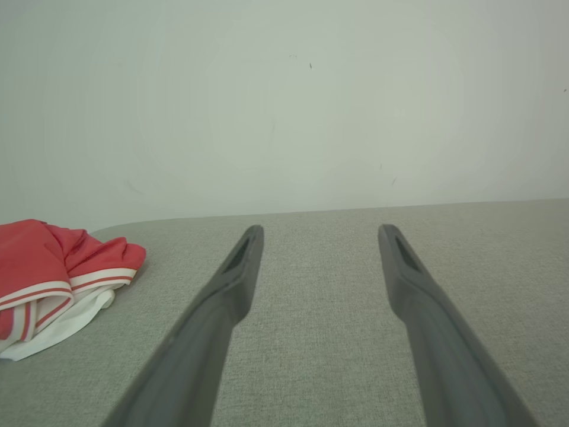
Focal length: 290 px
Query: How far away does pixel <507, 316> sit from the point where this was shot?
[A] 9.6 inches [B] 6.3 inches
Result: A
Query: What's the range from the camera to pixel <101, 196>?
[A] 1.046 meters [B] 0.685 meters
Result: B
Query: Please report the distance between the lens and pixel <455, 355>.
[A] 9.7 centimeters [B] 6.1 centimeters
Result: B
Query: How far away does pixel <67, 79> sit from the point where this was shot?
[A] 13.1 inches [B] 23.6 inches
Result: B
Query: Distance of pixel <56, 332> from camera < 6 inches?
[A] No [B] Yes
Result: A
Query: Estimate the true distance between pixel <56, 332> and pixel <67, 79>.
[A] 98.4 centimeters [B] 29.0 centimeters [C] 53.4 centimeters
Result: C
